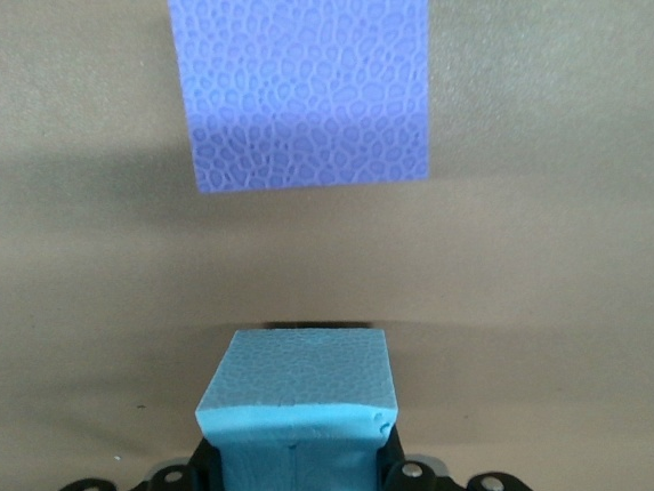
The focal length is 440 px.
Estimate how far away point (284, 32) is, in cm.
10.3
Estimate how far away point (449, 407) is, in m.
0.198
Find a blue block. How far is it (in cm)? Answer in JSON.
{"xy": [298, 383], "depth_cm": 13.9}
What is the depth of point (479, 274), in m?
0.177
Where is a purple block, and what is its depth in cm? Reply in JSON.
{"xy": [299, 94], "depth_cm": 10.8}
